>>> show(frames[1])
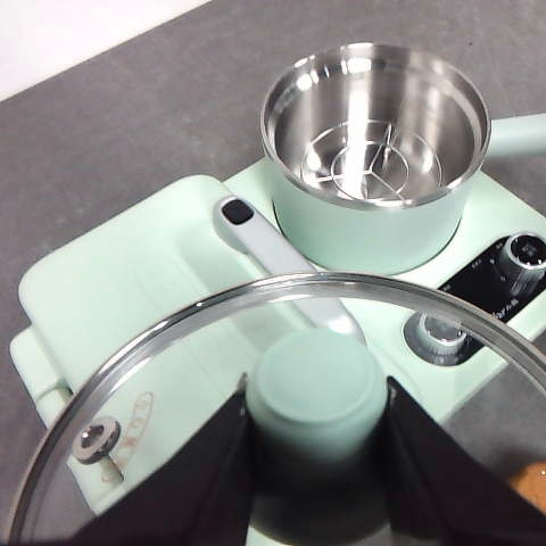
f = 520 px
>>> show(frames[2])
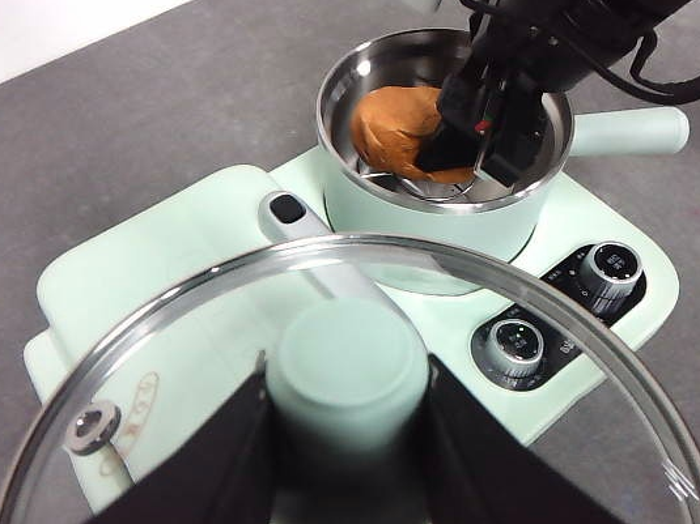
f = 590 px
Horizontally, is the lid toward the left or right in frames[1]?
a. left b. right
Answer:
b
